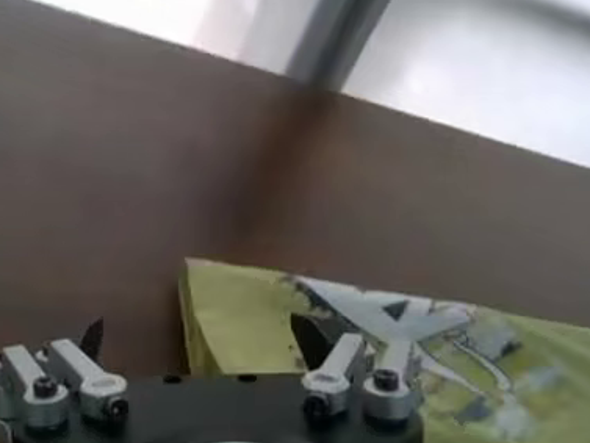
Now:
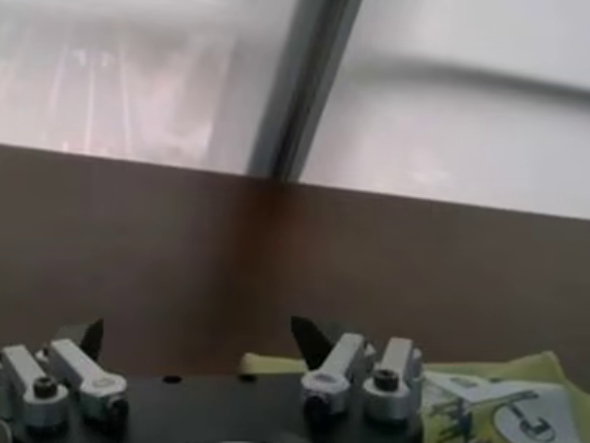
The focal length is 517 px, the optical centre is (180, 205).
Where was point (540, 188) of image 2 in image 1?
[587, 143]
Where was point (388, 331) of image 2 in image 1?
[436, 246]
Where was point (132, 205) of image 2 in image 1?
[166, 71]
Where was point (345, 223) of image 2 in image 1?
[394, 132]
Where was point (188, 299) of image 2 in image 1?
[223, 176]
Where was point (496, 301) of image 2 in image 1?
[548, 237]
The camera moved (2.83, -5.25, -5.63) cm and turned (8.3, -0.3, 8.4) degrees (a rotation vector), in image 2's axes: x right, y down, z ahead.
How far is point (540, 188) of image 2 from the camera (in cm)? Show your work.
In image 1: (587, 143)
Lens distortion: too large to triangulate
Depth ≈ 97.8 cm
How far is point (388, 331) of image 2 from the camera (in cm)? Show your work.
In image 1: (436, 246)
Lens distortion: small
Without the rotation = (436, 246) rotated by (-8.3, 0.3, -8.4) degrees = (453, 283)
Shift in x = 453 - 388 = 65 px
Pixels from centre = 453 - 180 = 273 px
Depth = (focal length × move right - pixels from centre × move ahead) / shift = (517 × 2.83 - 273 × (-5.63)) / 65 = (1463.11 - (-1536.99)) / 65 = 3000.1 / 65 = 46.2 cm
